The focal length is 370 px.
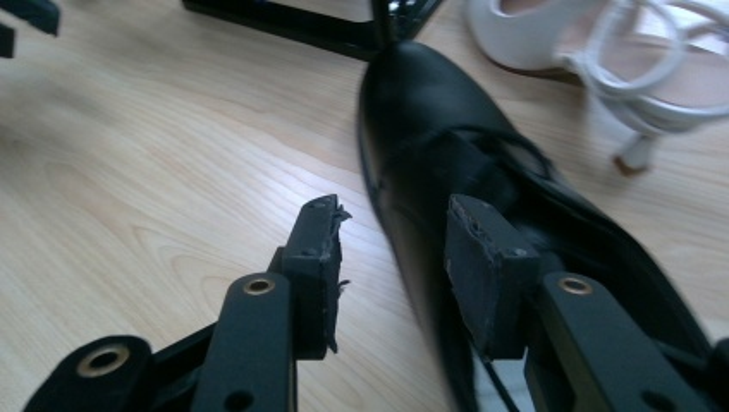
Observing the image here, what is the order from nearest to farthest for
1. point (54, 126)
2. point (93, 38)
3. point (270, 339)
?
point (270, 339), point (54, 126), point (93, 38)

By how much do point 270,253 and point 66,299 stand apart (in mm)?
144

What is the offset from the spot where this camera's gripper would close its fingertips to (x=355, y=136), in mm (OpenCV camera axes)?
(-15, -60, 160)

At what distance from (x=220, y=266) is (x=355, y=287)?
0.296 ft

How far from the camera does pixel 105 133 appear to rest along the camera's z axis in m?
0.323

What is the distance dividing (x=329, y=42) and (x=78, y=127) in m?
0.239

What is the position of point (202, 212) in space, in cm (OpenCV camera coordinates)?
(-11.4, 0.4, 26.4)

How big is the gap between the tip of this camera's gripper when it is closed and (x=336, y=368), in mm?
118

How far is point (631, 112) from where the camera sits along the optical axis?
18.2 centimetres

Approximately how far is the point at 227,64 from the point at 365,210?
208 mm

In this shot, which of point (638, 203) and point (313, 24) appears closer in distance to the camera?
point (638, 203)

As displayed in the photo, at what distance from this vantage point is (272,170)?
27.1cm

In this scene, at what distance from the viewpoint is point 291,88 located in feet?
1.016

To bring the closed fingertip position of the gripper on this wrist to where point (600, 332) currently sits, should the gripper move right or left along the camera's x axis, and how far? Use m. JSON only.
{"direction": "right", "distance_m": 0.029}

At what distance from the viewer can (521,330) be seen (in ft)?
0.248

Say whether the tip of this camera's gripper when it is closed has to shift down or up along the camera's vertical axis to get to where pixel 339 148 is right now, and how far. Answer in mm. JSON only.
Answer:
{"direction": "up", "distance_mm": 50}

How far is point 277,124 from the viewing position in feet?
0.958

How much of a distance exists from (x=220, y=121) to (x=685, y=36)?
0.966 feet

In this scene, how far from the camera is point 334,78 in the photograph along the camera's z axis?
30.7 centimetres

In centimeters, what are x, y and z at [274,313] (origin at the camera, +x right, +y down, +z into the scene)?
(-1.5, 1.8, 6.5)

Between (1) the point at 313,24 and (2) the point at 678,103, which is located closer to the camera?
(2) the point at 678,103

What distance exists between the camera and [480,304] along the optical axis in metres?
0.080

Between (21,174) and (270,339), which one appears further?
(21,174)

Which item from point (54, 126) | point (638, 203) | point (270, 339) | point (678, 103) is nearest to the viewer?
point (270, 339)

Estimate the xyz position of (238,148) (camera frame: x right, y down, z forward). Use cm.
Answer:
(-9.6, -4.5, 28.7)

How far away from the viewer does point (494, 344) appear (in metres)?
0.077

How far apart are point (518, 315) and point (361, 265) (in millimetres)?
152
